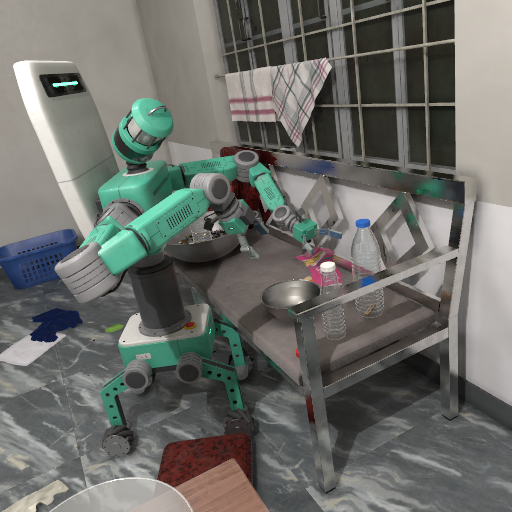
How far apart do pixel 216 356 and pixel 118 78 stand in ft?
8.383

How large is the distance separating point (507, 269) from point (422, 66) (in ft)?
2.366

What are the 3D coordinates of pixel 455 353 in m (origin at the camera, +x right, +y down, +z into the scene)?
(0.642, 0.314, 1.544)

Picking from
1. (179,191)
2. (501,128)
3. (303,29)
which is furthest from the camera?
(303,29)

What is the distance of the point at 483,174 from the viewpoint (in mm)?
1359

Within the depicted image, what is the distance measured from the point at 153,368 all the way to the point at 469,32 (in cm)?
143.0

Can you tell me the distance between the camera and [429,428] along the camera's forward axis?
1.616 metres

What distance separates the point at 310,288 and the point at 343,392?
48.2 cm

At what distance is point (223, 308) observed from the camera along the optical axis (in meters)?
1.778

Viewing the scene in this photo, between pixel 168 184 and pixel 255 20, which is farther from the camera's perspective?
pixel 255 20

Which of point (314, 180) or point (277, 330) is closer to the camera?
point (277, 330)

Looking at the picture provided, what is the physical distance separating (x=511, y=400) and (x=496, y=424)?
0.386 ft

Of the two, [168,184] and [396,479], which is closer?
[396,479]

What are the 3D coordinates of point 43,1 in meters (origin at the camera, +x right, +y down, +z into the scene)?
(-1.505, -1.802, 3.396)

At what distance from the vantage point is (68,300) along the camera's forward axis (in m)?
3.139

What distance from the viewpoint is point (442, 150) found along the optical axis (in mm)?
1625

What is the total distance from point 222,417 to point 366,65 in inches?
57.14

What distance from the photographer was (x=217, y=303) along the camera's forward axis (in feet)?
6.000

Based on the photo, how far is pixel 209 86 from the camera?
2912 millimetres

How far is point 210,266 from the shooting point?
2.157 metres

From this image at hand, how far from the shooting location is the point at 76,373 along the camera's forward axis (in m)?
2.295

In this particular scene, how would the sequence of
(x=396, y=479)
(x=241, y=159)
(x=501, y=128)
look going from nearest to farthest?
(x=501, y=128), (x=396, y=479), (x=241, y=159)

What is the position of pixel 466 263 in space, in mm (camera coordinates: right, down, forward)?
(665, 24, 1515)
